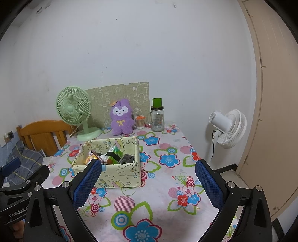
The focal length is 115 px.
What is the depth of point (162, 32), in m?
0.552
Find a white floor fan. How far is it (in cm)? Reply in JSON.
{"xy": [228, 128], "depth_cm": 63.2}
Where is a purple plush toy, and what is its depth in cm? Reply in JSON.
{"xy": [122, 117], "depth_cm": 64.0}
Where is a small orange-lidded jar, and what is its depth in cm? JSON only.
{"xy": [140, 122], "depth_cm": 69.7}
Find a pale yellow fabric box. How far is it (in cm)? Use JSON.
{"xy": [119, 175], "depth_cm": 28.1}
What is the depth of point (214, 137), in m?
0.705
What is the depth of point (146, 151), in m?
0.486
